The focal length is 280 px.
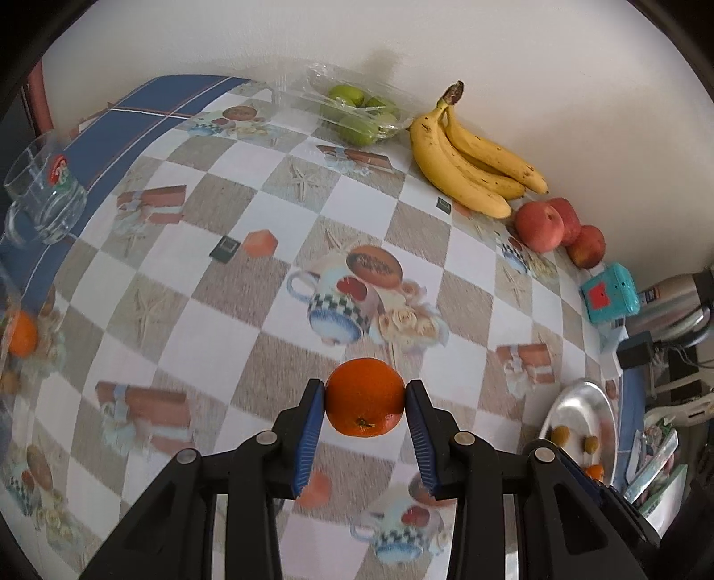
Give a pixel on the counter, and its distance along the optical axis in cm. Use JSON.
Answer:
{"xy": [277, 321], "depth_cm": 20.6}

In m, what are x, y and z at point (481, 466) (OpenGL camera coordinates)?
(0.035, -0.045, -0.066)

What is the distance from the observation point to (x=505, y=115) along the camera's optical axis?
11.47 inches

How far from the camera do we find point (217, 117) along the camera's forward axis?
26.6cm

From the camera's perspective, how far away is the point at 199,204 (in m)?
0.217

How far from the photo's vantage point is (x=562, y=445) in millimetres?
222

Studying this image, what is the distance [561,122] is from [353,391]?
1.543 ft

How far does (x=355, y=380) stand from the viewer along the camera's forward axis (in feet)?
0.408

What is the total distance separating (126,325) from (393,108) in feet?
1.280

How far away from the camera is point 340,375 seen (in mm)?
128

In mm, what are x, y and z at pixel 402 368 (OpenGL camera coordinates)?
(34, -45, -222)

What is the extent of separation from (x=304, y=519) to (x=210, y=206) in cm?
28.0

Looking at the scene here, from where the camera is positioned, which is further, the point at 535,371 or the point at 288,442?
the point at 535,371

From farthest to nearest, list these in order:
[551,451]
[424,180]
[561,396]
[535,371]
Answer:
[424,180], [535,371], [561,396], [551,451]

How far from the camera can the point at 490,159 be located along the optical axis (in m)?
0.298

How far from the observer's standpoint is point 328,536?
157 millimetres

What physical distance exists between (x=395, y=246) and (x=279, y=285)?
11.7 centimetres

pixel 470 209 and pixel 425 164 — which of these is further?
pixel 470 209
